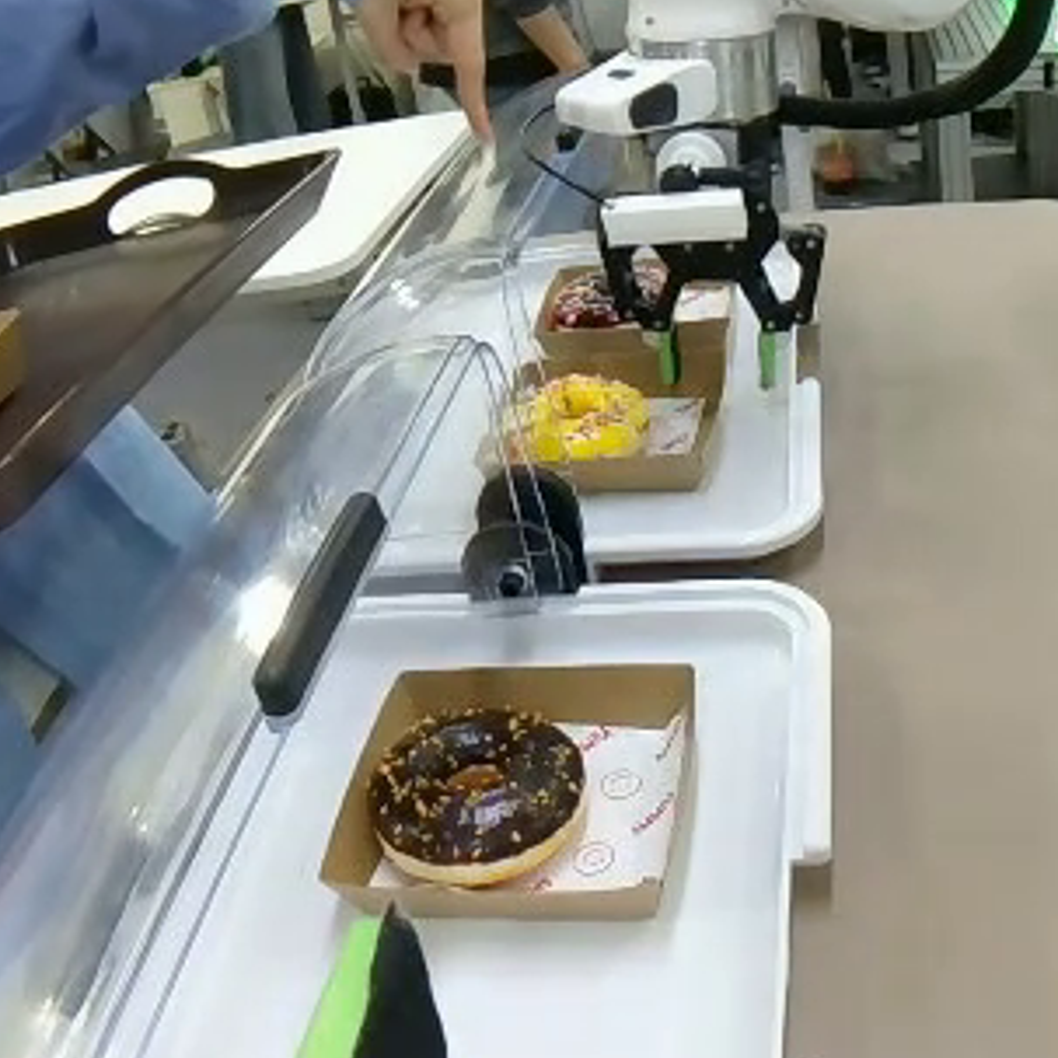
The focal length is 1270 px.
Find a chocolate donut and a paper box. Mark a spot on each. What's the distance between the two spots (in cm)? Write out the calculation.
Chocolate donut: pixel (483, 787), depth: about 52.3 cm
Paper box: pixel (637, 700), depth: about 57.1 cm
Gap in the image plane: about 7.1 cm
Depth gap = 57.1 - 52.3 = 4.8 cm
Distance = sqrt(gap in the image plane^2 + depth gap^2) = sqrt(7.1^2 + 4.8^2) = 8.6 cm
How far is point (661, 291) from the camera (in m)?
0.75
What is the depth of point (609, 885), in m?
0.50
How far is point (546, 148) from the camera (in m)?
0.73
